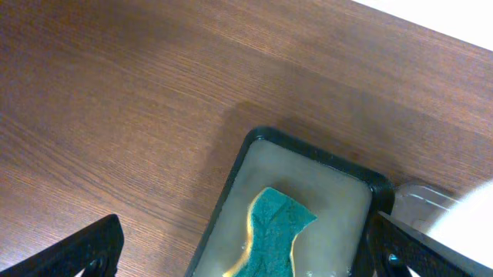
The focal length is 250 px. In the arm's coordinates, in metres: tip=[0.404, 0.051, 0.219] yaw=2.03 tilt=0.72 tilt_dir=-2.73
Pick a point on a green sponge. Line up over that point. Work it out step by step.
Green sponge: pixel (280, 218)
Going straight down, the gripper lands at: (237, 212)
Error right in the image: about 0.049 m
Error up in the image: about -0.005 m
Image right, in the arm's axes = (cos(yaw), sin(yaw)) = (cos(2.03), sin(2.03)) = (-0.443, 0.896)
Image up, in the arm's axes = (-sin(yaw), cos(yaw)) = (-0.896, -0.443)
Move = error right * image right + error up * image up = 0.049 * (-0.443, 0.896) + (-0.005) * (-0.896, -0.443) = (-0.017, 0.046) m
Goal = tip + move = (0.404, 0.051) + (-0.017, 0.046) = (0.387, 0.097) m
Distance to move = sqrt((-0.017)^2 + 0.046^2) = 0.049 m
Lined up before the move (within 0.02 m)? 0.049 >= 0.02, so no
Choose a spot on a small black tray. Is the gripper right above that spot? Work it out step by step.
Small black tray: pixel (372, 178)
Going straight down, the gripper lands at: (237, 212)
Error right in the image: about 0.168 m
Error up in the image: about 0.043 m
Image right, in the arm's axes = (cos(yaw), sin(yaw)) = (cos(2.03), sin(2.03)) = (-0.443, 0.896)
Image up, in the arm's axes = (-sin(yaw), cos(yaw)) = (-0.896, -0.443)
Move = error right * image right + error up * image up = 0.168 * (-0.443, 0.896) + 0.043 * (-0.896, -0.443) = (-0.113, 0.131) m
Goal = tip + move = (0.404, 0.051) + (-0.113, 0.131) = (0.291, 0.182) m
Distance to move = sqrt((-0.113)^2 + 0.131^2) = 0.173 m
Lined up (within 0.02 m)? 0.173 >= 0.02, so no
